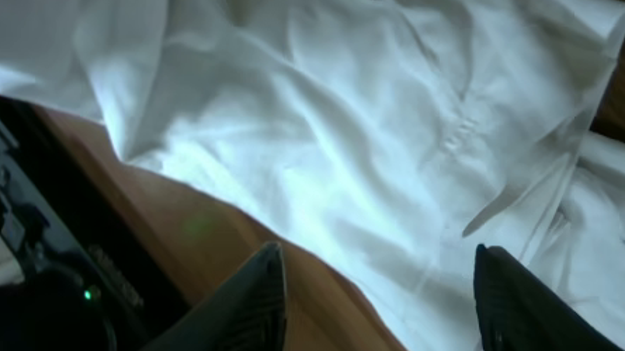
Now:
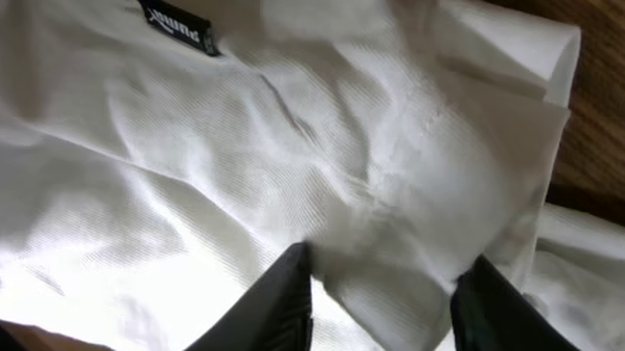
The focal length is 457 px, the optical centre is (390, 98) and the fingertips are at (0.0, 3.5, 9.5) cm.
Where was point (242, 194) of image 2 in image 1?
[373, 97]
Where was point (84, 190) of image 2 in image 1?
[246, 85]
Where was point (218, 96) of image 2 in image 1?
[367, 26]
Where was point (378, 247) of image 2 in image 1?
[460, 150]
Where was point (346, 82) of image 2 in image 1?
[469, 26]
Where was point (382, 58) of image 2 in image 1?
[494, 13]
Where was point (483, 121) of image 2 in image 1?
[554, 63]
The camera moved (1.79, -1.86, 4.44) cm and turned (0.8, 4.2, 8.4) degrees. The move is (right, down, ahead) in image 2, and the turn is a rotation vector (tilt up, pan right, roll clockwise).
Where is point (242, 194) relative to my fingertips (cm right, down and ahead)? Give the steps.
Match in image 1: (373, 97)
Lens distortion: small
With the camera's turn undone = (373, 97) rotated by (-0.8, -4.2, -8.4) degrees = (340, 108)
Shift in x = 340 − 242 = 98 px
Pixels from centre = 340 − 390 = -50 px
Depth = (focal length × move right − pixels from centre × move ahead) ÷ shift = (457 × 1.79 − (-50) × 4.44) ÷ 98 = (818.03 − (-222)) ÷ 98 = 1040.03 ÷ 98 = 10.6 cm
Right of the camera = (x − centre x) × depth ÷ focal length = (242 − 390) × 10.6 ÷ 457 = -3.4 cm
Down from the camera = (y − centre y) × depth ÷ focal length = (194 − 98) × 10.6 ÷ 457 = 2.2 cm
Offset = (right, down, depth) − fingertips = (-3.4, 2.2, 10.6) − (0.0, 3.5, 9.5) = (-3.4, -1.3, 1.1) cm
Between the fingers? no
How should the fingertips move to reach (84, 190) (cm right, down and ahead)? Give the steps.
Match in image 1: (246, 85)
Lens distortion: small
With the camera's turn undone = (246, 85) rotated by (-0.8, -4.2, -8.4) degrees = (208, 115)
Shift in x = 208 − 84 = 124 px
Pixels from centre = 208 − 390 = -182 px
Depth = (focal length × move right − pixels from centre × move ahead) ÷ shift = (457 × 1.79 − (-182) × 4.44) ÷ 124 = (818.03 − (-808.08)) ÷ 124 = 1626.11 ÷ 124 = 13.1 cm
Right of the camera = (x − centre x) × depth ÷ focal length = (84 − 390) × 13.1 ÷ 457 = -8.8 cm
Down from the camera = (y − centre y) × depth ÷ focal length = (190 − 98) × 13.1 ÷ 457 = 2.6 cm
Offset = (right, down, depth) − fingertips = (-8.8, 2.6, 13.1) − (0.0, 3.5, 9.5) = (-8.8, -0.9, 3.6) cm
Between the fingers? no
